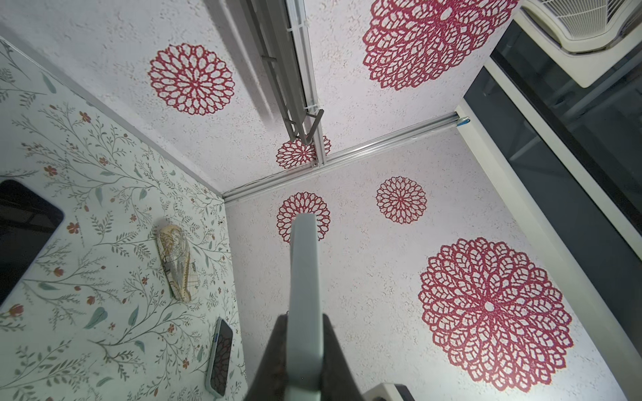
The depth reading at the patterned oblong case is 46 centimeters.
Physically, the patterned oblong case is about 16 centimeters in length.
